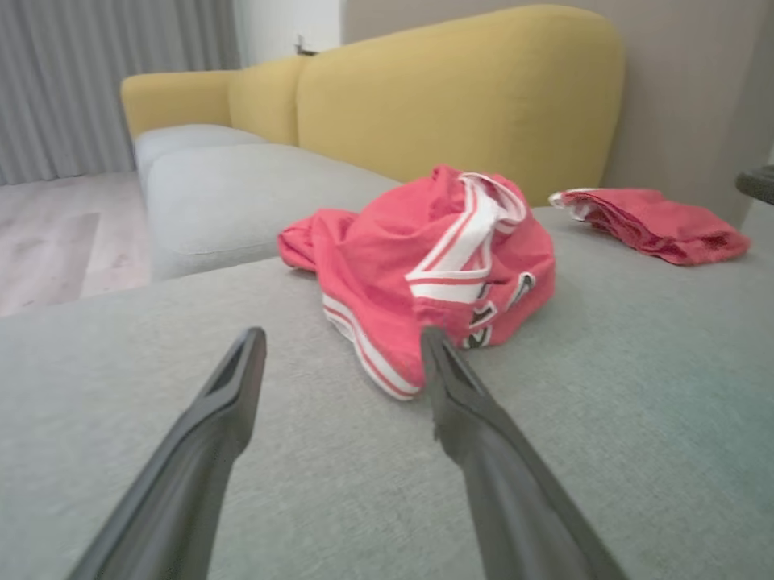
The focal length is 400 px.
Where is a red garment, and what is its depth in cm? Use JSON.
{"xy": [437, 258], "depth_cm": 23.5}
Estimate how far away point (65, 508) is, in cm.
17.6
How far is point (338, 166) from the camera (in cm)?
109.3
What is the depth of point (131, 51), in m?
2.87
